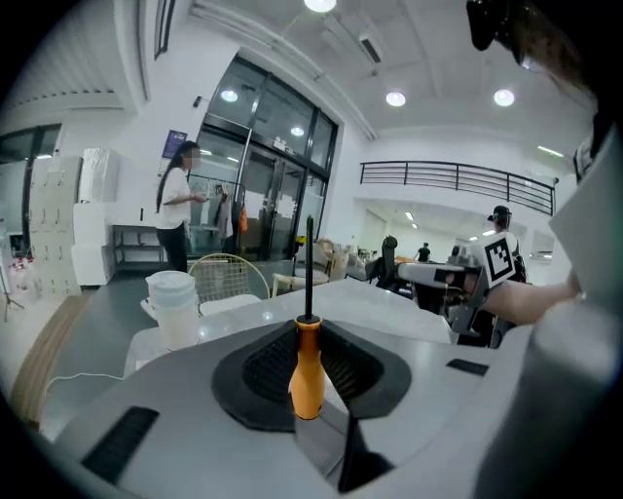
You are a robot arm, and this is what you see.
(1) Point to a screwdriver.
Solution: (307,365)
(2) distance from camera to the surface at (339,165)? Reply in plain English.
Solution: The depth is 392cm.
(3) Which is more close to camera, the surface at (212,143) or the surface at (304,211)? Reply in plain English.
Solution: The surface at (212,143) sits closer.
